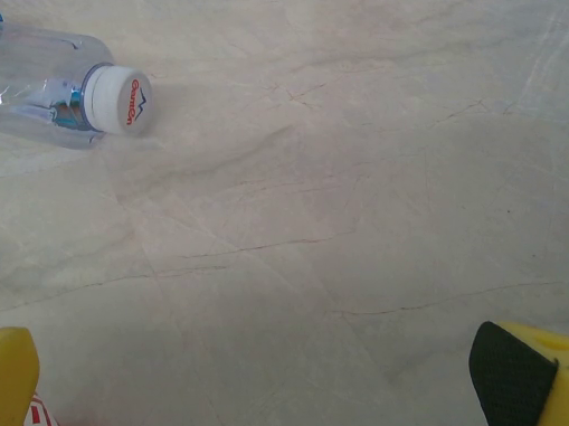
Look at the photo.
Of two statements, 'the white cap at (116, 100) is left of the centre' and 'the white cap at (116, 100) is right of the centre', which is false, the first or the second?
Answer: the second
If a scanner read this picture from top to bottom, which of the white cap at (116, 100) or the red-labelled bottle at (43, 424) would get scanned first?
Answer: the white cap
If the robot shifts sideways to the camera's right, does it go away from or toward the red-labelled bottle at (43, 424)?
Answer: away from
If a fog effect that thickens with distance were added to this image, which of the white cap at (116, 100) or the red-labelled bottle at (43, 424) would look more washed out?
Answer: the white cap
Would the red-labelled bottle at (43, 424) be right of centre in a horizontally flipped copy of this image?
Answer: yes
If the arm drove the camera straight at either of the red-labelled bottle at (43, 424) or the white cap at (116, 100) at the same speed, which would leave more time to stop before impact?
Answer: the white cap
